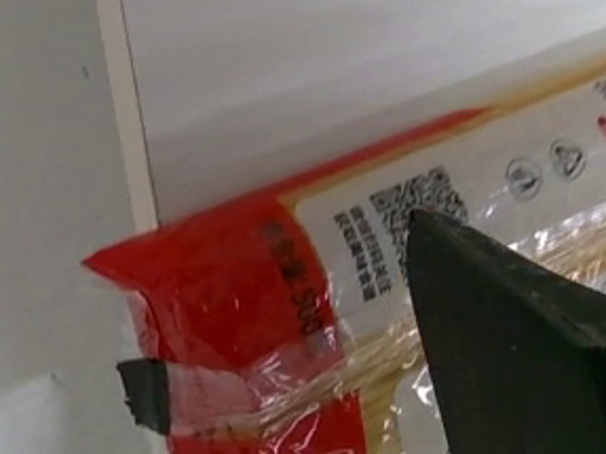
Question: Is the spot at x=463, y=271 more than 3 in from where the picture was taken?
A: No
B: Yes
Answer: B: Yes

Question: Estimate the camera's range to the spot at x=545, y=83.
A: 5 in
B: 9 in
C: 19 in
D: 2 in
Answer: B: 9 in

Question: More than 20 in between the camera and the spot at x=117, y=193?
A: No
B: Yes
Answer: A: No

Question: What's the depth to the spot at x=545, y=62?
A: 7 in
B: 10 in
Answer: B: 10 in

